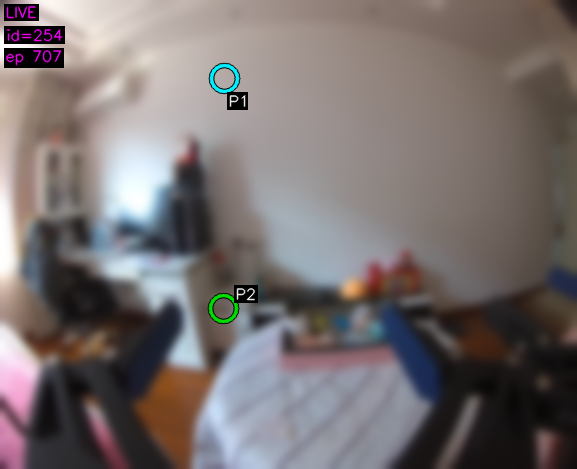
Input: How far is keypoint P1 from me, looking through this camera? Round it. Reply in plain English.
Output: In this image, the depth of keypoint P1 is roughly 5 ft.
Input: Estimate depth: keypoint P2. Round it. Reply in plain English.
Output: In camera coordinates, keypoint P2 has a depth of 4 ft.
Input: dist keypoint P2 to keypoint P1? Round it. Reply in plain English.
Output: The vector from keypoint P2 to keypoint P1 has a length of 6 ft.
